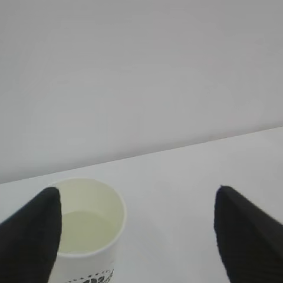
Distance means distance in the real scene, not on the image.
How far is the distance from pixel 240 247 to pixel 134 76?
38.2cm

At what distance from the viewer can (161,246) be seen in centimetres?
36.0

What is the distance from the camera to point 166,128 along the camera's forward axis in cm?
54.2

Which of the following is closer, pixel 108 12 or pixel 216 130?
pixel 108 12

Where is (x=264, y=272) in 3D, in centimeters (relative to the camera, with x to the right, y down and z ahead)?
(3.2, 3.5, 8.0)

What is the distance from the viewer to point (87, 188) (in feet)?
0.904

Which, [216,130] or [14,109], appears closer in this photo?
[14,109]

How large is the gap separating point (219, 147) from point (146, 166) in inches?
6.53

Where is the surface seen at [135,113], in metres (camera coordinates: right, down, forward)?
(-0.011, -0.048, 0.490)

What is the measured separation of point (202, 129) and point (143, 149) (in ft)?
0.435

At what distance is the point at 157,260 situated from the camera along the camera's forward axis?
343mm

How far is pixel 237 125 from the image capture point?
2.070ft

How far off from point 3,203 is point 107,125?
0.623 feet

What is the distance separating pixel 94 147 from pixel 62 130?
0.068 metres

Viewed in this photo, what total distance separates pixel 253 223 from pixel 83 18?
0.349m

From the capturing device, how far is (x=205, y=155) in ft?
1.777

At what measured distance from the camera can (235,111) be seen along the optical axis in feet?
1.965

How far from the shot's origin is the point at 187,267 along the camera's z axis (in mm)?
339

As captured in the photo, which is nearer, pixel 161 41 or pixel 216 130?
pixel 161 41

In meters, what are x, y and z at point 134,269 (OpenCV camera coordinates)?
(-0.008, 0.142, 0.329)

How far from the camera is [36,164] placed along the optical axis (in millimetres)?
458
